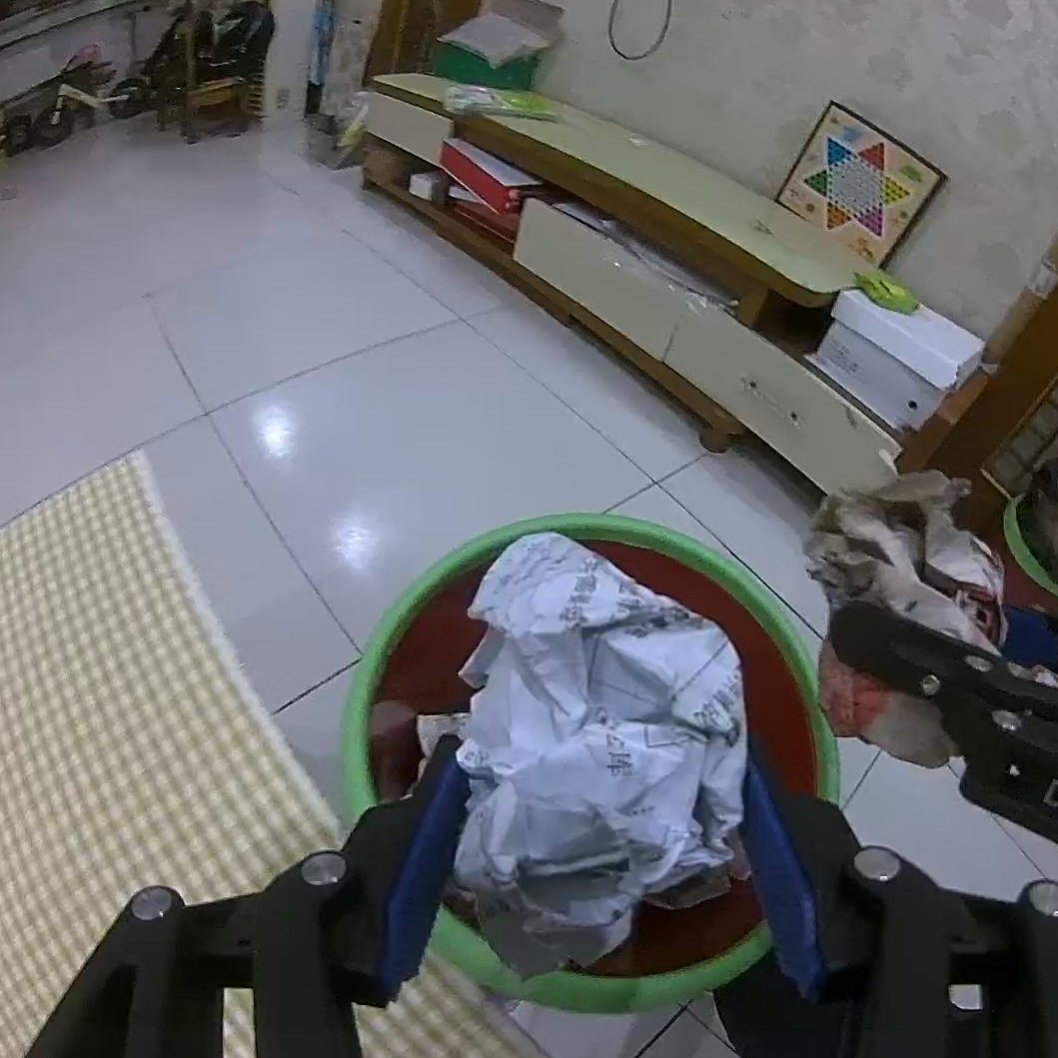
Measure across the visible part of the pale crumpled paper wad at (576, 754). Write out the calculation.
Real span ~ 5.0 cm
Edge pixels: (456, 753), (745, 757)
Span in the image = sqrt((745 - 456)**2 + (757 - 753)**2) = 289 px
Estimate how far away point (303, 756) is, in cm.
67.1
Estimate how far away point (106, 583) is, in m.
0.263
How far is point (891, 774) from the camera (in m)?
0.880
